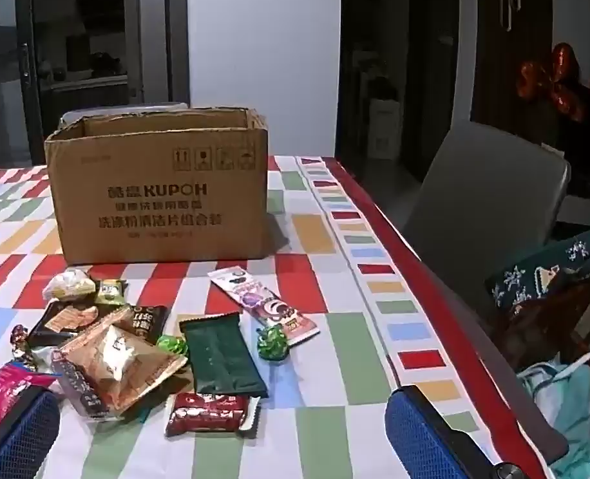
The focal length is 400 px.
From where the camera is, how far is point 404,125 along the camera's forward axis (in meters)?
3.550

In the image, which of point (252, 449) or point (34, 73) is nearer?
point (252, 449)

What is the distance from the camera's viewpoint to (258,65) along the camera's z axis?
1.463 meters

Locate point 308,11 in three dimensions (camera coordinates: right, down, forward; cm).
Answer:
(8.8, -89.2, 138.3)

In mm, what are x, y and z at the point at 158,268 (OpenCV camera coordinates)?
(-148, 31, 416)

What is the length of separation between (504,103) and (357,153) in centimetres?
166.8

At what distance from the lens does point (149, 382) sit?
0.823 feet

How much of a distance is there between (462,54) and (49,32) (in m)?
3.610

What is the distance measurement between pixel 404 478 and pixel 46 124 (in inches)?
77.35

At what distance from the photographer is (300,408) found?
0.876 ft

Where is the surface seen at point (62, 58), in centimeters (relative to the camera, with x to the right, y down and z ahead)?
(-218.7, -185.5, 313.5)

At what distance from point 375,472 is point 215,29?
1.541m

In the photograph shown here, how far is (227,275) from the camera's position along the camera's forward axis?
401mm

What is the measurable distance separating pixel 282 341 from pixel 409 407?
0.211m

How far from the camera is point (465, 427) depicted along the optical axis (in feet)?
0.831

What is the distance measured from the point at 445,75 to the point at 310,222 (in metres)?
2.769

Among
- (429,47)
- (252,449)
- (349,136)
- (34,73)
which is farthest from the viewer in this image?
(349,136)

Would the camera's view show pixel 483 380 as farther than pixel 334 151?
No

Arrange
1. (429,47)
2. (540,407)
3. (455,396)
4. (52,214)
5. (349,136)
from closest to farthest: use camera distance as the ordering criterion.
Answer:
(455,396) → (540,407) → (52,214) → (429,47) → (349,136)

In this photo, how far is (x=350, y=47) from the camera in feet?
11.813

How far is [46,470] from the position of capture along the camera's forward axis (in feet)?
0.600

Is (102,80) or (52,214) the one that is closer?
(52,214)

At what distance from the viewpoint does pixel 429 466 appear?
0.271 feet
